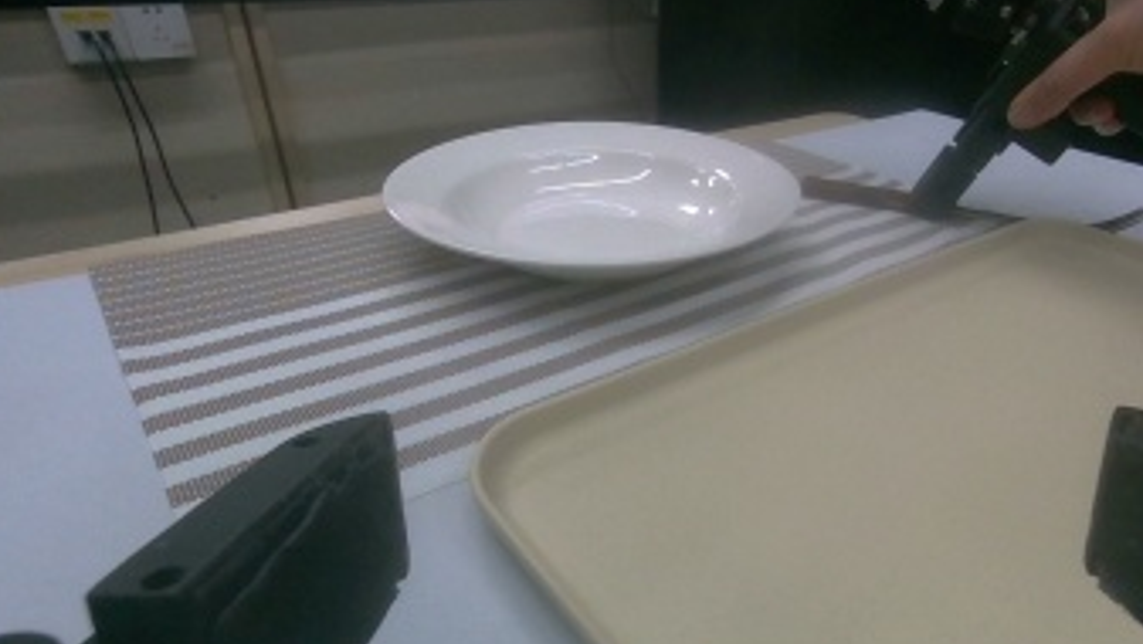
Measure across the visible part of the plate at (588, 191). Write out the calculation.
Real size ≈ 20.1 cm
Edge pixels: (384, 201), (798, 201)
Apparent size = 798 - 384 = 414 px
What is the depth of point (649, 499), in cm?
22.9
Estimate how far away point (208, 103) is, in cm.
123.7
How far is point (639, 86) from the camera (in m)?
1.780
